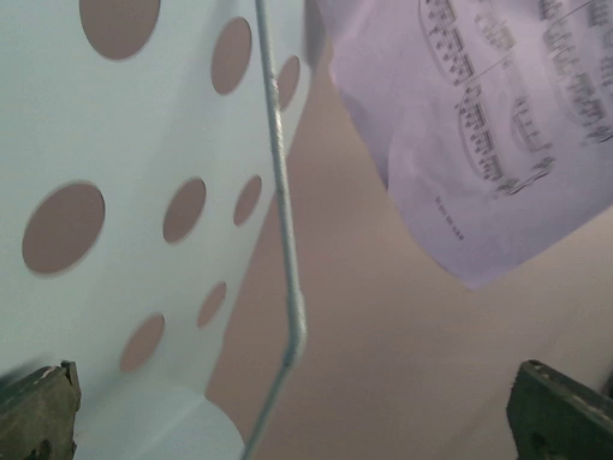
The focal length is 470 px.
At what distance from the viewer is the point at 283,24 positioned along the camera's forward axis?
0.137 meters

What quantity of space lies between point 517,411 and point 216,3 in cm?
10.6

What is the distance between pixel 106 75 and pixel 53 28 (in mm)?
14

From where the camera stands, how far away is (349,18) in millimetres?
153

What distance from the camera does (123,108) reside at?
0.089 metres

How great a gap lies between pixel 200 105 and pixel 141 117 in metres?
0.022

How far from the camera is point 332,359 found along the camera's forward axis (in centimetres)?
54.9

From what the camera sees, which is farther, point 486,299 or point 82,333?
point 486,299

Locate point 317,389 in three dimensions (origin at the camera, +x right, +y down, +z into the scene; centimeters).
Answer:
(1.3, 19.0, 56.3)

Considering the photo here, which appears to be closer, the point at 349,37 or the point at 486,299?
the point at 349,37

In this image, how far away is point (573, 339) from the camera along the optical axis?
0.573 meters

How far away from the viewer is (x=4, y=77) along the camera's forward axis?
6.4 cm

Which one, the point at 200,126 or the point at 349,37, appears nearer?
the point at 200,126

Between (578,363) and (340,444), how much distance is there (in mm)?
309

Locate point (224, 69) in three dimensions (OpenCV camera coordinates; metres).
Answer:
(-0.021, -0.041, 0.118)

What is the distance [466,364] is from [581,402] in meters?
0.545

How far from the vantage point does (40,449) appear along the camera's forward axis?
0.081 metres

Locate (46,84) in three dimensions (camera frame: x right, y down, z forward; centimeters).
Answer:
(-4.0, -2.3, 7.1)

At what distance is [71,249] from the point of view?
0.302 ft

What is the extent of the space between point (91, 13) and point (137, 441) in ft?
0.485

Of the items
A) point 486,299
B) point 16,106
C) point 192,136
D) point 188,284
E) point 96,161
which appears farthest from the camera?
point 486,299

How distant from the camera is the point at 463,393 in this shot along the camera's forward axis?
0.595m

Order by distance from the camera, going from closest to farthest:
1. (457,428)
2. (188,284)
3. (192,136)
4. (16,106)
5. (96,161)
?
(16,106)
(96,161)
(192,136)
(188,284)
(457,428)
